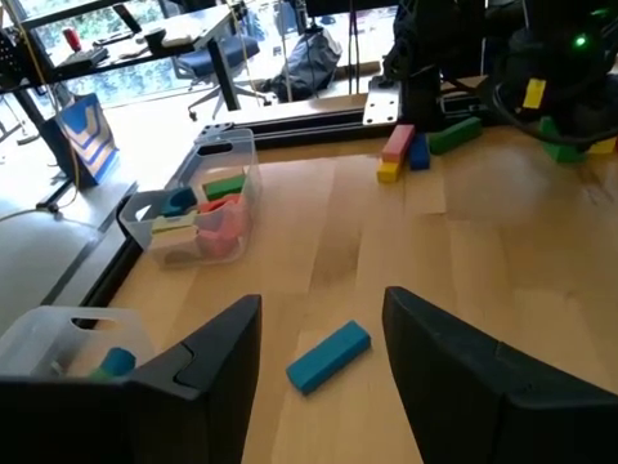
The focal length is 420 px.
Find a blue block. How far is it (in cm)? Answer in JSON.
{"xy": [328, 357], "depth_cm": 35.1}
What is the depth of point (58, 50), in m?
2.298
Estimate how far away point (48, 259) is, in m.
2.232
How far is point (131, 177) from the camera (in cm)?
275.5
